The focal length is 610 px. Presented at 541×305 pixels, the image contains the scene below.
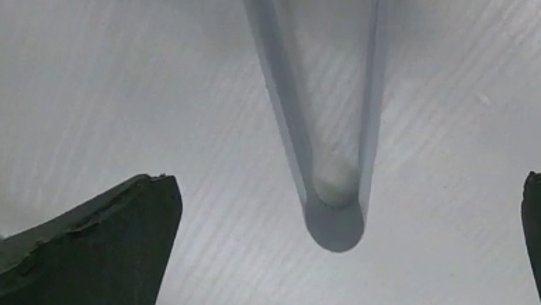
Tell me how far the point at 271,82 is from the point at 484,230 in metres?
0.099

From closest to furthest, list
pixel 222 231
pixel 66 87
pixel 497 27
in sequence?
pixel 497 27
pixel 66 87
pixel 222 231

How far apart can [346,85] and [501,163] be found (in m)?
0.064

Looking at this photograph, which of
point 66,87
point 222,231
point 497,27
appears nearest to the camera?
point 497,27

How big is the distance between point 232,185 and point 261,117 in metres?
0.030

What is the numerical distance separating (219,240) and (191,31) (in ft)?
0.274

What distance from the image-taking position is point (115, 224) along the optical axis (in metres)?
0.122

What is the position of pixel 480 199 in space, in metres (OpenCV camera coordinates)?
(0.078, 0.018, 0.219)

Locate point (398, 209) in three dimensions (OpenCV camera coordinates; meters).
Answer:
(0.048, 0.021, 0.225)

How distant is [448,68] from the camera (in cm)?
19.6

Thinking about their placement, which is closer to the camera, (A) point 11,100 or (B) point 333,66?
(B) point 333,66

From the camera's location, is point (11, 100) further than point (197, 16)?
Yes

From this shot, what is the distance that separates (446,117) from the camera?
20.4 centimetres

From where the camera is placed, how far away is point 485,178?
0.702 feet

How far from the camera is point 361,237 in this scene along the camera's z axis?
233mm

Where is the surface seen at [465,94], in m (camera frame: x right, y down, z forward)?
(0.066, -0.020, 0.199)

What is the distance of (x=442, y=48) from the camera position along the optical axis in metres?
0.193

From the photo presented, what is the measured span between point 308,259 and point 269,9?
10.1 cm

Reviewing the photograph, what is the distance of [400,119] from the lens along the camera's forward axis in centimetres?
20.7

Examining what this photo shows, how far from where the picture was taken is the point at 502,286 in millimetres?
236

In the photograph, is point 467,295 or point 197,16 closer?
point 197,16

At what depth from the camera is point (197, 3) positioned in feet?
0.644

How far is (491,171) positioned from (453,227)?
0.027m
